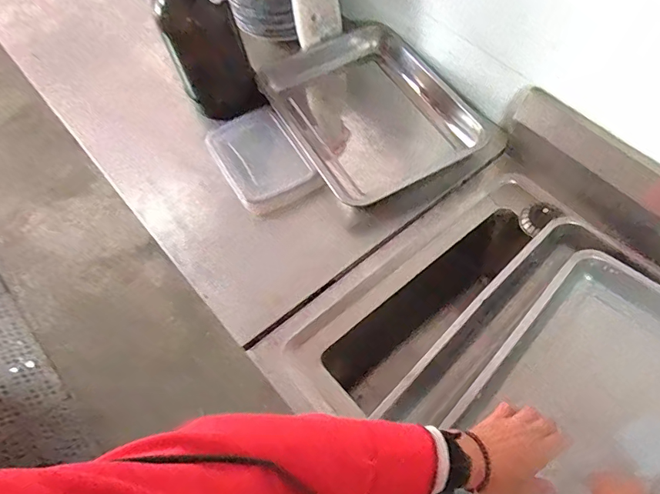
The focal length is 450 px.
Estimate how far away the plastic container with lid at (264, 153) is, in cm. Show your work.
Edge pixels: (235, 118), (294, 203)
Physical span ≈ 18.1 cm
Span in the image = √((294 - 235)² + (203 - 118)²) = 103 px
Depth = focal length × physical span / span in the image = 450 × 18.1 / 103 = 79.1 cm
